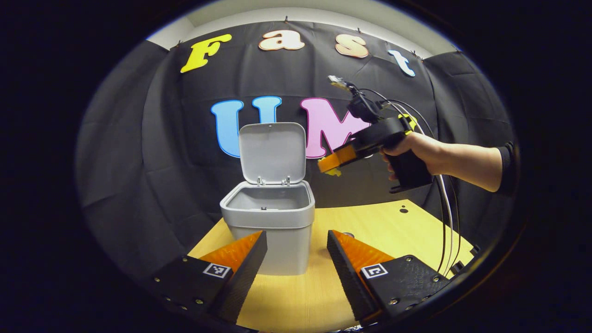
Distance from the surface at column 312, row 258 to the surface at column 268, row 240? (in millimeters) -> 265 millimeters
Of the surface at column 181, row 178 and the surface at column 202, row 217, which is a longer way from the camera? -> The surface at column 202, row 217
How far is the surface at column 181, row 178 to the surface at column 217, row 140? (in millimeters) -> 357 millimeters
